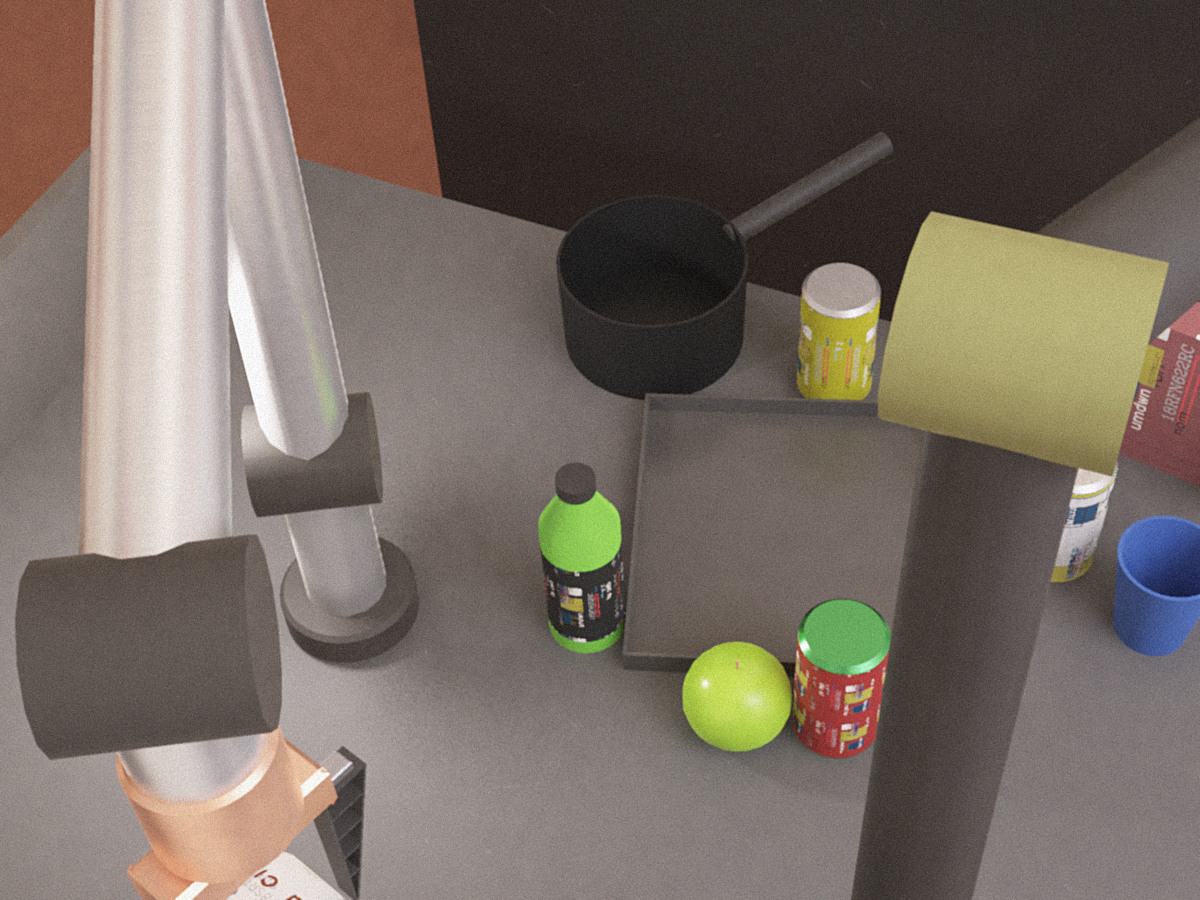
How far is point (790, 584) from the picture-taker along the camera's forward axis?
4.788 ft

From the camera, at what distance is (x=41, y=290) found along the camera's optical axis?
157.1 centimetres

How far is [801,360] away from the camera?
156.5cm

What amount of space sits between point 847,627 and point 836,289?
1.136 ft

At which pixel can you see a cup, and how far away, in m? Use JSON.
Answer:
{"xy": [1162, 571], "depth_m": 1.412}

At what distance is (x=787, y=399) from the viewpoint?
156.7 centimetres

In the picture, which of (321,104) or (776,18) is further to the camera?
(321,104)

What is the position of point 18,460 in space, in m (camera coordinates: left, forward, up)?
(0.516, 1.589, -0.009)

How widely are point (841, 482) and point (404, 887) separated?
0.506 m

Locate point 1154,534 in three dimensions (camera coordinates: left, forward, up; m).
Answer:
(-0.429, 1.387, -0.065)

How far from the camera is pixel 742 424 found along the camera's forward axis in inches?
61.99

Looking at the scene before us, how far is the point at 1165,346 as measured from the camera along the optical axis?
1.426 m

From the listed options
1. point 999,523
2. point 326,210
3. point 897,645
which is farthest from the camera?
point 326,210

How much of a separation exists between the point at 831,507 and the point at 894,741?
30.04 inches

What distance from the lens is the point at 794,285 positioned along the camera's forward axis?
2164mm

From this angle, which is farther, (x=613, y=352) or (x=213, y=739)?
(x=613, y=352)

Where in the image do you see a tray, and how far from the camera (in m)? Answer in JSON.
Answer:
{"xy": [761, 521], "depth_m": 1.503}

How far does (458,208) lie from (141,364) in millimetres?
1033

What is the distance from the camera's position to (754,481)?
153.2 centimetres
